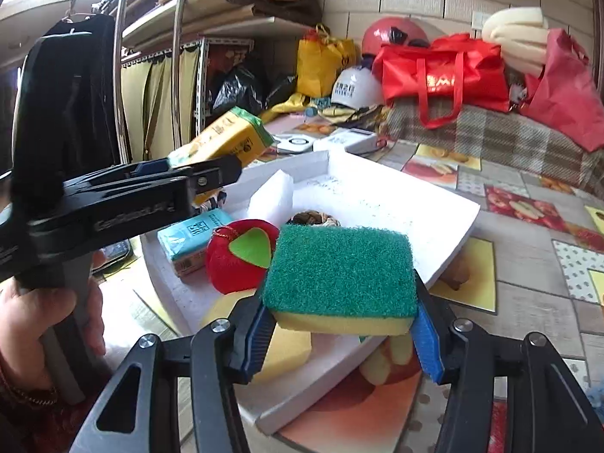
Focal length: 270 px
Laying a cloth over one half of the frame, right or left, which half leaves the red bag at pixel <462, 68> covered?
right
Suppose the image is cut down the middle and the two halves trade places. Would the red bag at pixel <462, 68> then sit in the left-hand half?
yes
